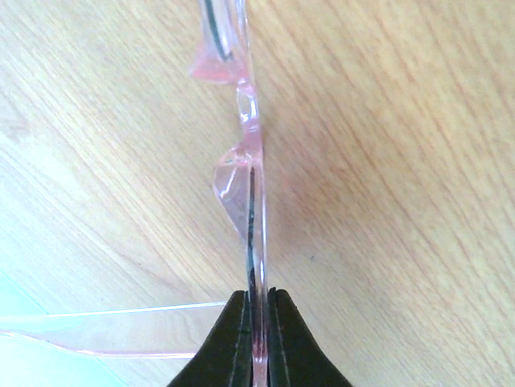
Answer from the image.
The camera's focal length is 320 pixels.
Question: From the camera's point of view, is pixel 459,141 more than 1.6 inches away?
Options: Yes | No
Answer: Yes

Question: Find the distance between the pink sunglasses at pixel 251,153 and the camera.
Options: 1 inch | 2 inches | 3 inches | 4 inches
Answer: 4 inches

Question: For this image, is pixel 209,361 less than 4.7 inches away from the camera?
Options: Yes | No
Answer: Yes

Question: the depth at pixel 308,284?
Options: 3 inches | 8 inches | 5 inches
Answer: 5 inches

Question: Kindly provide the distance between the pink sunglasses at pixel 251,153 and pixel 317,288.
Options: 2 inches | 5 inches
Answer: 2 inches

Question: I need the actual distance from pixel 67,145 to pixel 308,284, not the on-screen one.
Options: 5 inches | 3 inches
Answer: 5 inches

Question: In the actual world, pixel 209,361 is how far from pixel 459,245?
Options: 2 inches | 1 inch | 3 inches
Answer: 3 inches

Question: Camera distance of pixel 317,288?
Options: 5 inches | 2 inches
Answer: 5 inches

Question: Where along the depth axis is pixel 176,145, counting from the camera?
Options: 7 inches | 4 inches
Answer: 4 inches

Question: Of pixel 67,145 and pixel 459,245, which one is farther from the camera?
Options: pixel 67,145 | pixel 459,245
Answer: pixel 67,145

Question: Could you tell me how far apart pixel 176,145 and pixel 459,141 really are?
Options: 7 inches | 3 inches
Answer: 3 inches

